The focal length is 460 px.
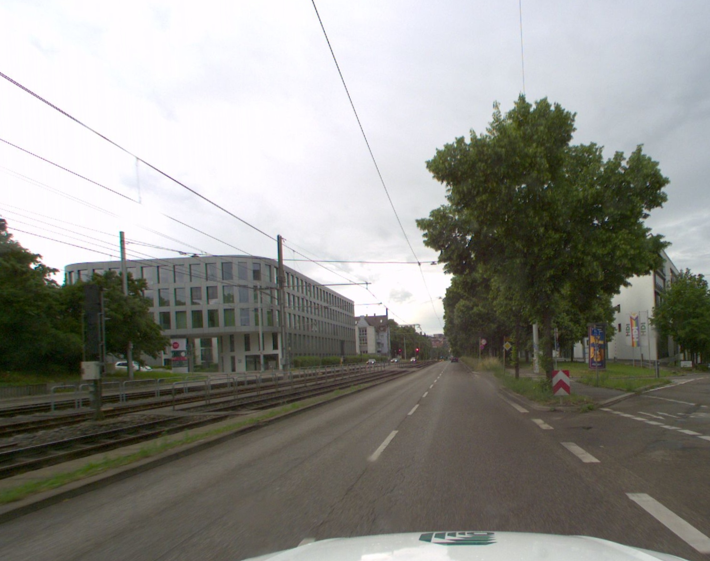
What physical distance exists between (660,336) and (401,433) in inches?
2528

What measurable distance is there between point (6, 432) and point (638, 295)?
7500 cm

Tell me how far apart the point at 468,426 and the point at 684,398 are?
9.83 metres

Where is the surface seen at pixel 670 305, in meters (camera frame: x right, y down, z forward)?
(42.10, 2.69, 54.58)

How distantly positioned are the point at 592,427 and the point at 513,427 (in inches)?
64.1

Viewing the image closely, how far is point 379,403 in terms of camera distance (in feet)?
49.6

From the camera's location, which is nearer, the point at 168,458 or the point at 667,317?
the point at 168,458

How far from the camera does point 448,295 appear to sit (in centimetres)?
5149

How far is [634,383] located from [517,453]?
16232 millimetres

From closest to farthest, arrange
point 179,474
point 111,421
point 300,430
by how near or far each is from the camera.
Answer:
1. point 179,474
2. point 300,430
3. point 111,421

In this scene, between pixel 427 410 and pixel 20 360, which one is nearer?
pixel 427 410

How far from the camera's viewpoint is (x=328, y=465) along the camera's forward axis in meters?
6.50

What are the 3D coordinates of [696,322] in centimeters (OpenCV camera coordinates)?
(4431, 465, 5219)

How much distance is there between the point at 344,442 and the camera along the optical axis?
327 inches

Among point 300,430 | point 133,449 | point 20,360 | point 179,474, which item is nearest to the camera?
point 179,474

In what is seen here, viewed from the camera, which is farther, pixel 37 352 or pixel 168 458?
pixel 37 352

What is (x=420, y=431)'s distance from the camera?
8943mm

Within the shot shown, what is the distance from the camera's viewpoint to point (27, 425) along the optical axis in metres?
15.0

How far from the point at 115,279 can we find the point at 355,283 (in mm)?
18642

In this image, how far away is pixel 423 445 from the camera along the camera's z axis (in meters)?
7.51

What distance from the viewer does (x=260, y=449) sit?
803cm

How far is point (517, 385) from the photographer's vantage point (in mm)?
17666

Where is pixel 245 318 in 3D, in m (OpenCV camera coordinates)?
(-15.85, 6.07, 75.64)
